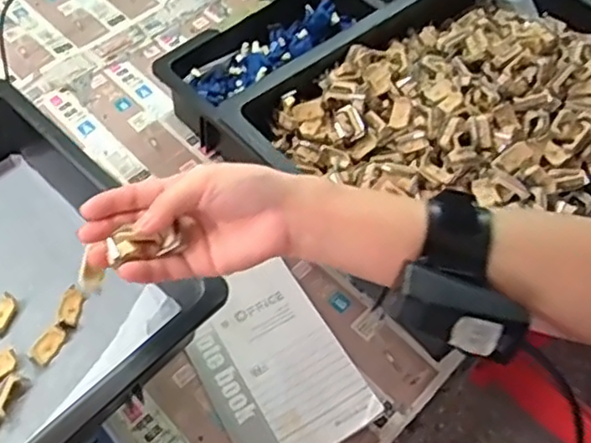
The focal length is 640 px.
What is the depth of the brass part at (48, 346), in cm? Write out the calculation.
Opposite edges: (63, 328), (34, 363)
Real size ≈ 3.8 cm
Size in the image = sqrt((63 - 34)^2 + (363 - 328)^2) = 45 px
Distance = focal length * real size / size in the image = 640 * 3.8 / 45 = 54.0 cm
